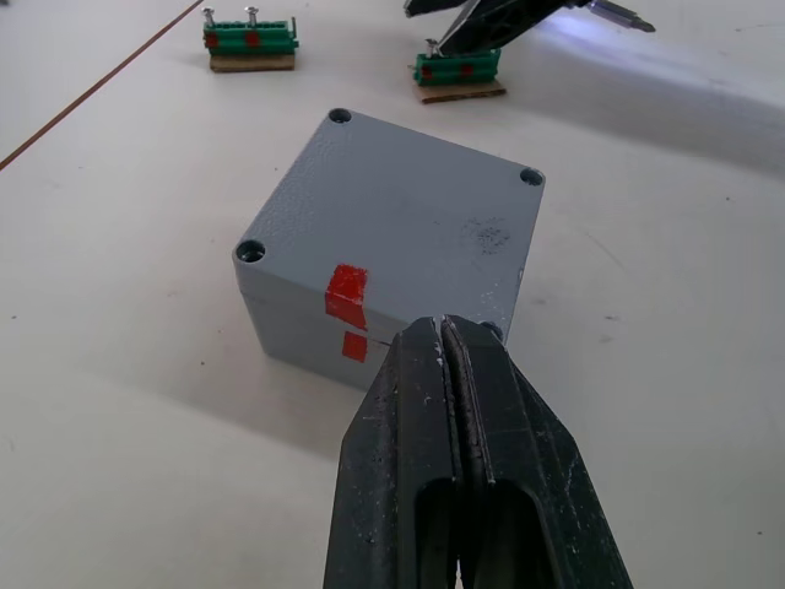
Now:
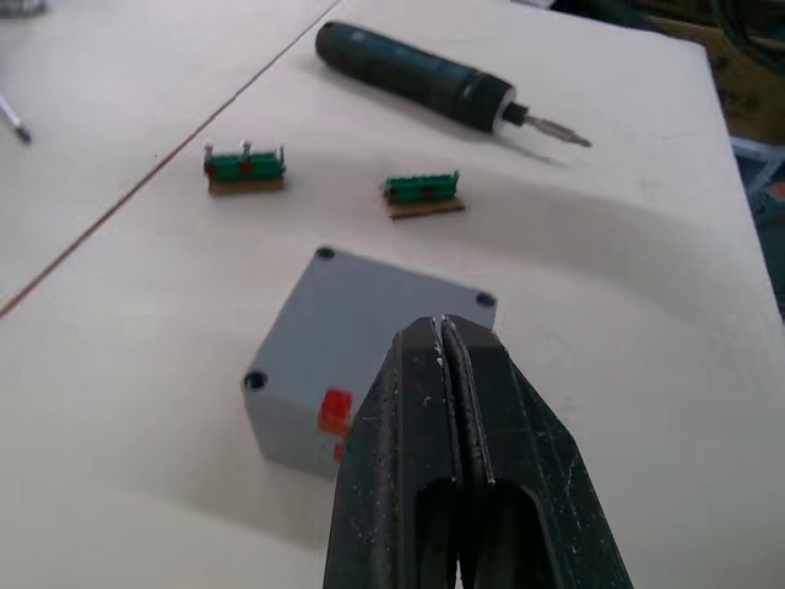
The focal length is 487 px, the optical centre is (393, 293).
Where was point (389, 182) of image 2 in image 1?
[421, 58]
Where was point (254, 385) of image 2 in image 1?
[249, 260]
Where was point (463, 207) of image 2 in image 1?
[504, 91]
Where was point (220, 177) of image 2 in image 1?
[222, 49]
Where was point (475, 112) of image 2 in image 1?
out of view
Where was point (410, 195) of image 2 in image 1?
[445, 74]
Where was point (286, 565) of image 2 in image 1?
[288, 472]
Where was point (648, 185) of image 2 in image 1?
[721, 79]
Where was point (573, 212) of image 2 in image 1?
[631, 105]
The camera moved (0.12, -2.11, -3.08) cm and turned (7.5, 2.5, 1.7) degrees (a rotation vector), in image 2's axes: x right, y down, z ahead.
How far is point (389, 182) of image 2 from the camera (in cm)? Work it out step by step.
Match in image 1: (421, 58)
Lens distortion: small
Corrected for the turn = (421, 58) rotated by (-7.5, -2.5, -1.7) degrees = (393, 132)
Disparity in y = 132 - 182 = -50 px
Pixels from centre = 132 - 293 = -161 px
Depth = (focal length * move down - pixels from centre * move ahead) / disparity = (487 * (-2.11) - (-161) * (-3.08)) / (-50) = (-1027.57 - 495.88) / (-50) = -1523.45 / (-50) = 30.5 cm
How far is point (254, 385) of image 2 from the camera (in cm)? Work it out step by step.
Match in image 1: (249, 260)
Lens distortion: small
Corrected for the turn = (249, 260) rotated by (-7.5, -2.5, -1.7) degrees = (226, 328)
Disparity in y = 328 - 385 = -57 px
Pixels from centre = 328 - 293 = 35 px
Depth = (focal length * move down - pixels from centre * move ahead) / disparity = (487 * (-2.11) - 35 * (-3.08)) / (-57) = (-1027.57 - (-107.8)) / (-57) = -919.77 / (-57) = 16.1 cm
